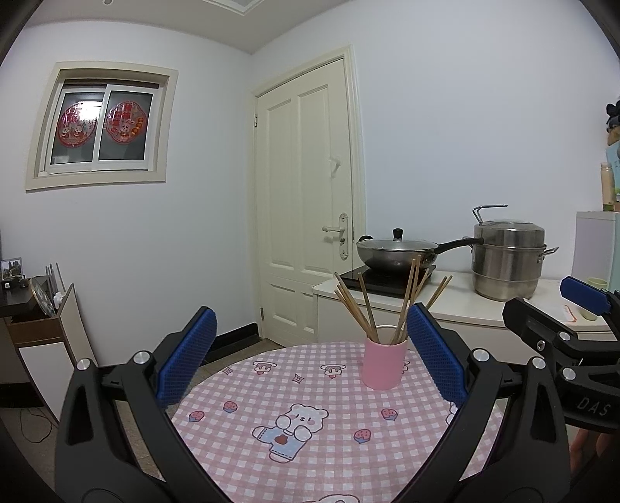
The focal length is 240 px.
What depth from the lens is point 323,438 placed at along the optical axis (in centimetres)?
26.3

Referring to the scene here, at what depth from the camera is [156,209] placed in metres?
1.266

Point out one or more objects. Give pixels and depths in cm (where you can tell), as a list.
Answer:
- pink checked cloth [310,426]: 28.9 cm
- pink cup [384,362]: 36.1 cm
- low cabinet [43,333]

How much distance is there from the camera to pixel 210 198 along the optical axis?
155.0cm

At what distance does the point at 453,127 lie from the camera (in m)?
0.840

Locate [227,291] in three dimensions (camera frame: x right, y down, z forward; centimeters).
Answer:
(-62.8, 39.3, 168.3)

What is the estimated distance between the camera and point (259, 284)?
1801 mm

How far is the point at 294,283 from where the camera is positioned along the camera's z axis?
1.555m

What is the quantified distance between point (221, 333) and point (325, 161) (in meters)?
1.434

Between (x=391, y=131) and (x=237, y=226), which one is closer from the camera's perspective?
(x=391, y=131)

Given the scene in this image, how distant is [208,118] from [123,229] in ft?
3.191

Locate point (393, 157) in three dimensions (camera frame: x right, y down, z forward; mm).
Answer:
(388, -387, 1052)

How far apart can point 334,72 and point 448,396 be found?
5.075ft

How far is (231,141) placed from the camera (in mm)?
1630

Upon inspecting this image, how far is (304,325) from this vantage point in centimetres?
154.8

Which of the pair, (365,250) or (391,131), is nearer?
(365,250)

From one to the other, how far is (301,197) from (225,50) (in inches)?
58.59

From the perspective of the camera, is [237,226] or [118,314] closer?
[118,314]
